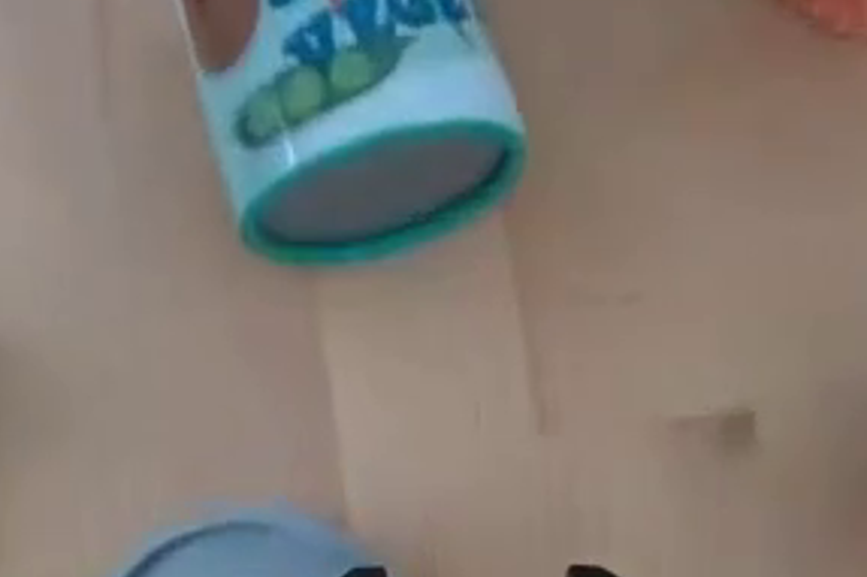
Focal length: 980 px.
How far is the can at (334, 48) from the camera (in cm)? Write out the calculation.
Actual span ≈ 5.6 cm
Opposite edges: (198, 85), (478, 10)
Span in pixels = √((478 − 198)² + (85 − 10)²) = 290 px
Depth = focal length × actual span / span in pixels = 980 × 5.6 / 290 = 18.9 cm
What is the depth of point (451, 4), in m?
0.185
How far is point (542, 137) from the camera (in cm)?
23.3
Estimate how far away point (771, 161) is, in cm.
22.6
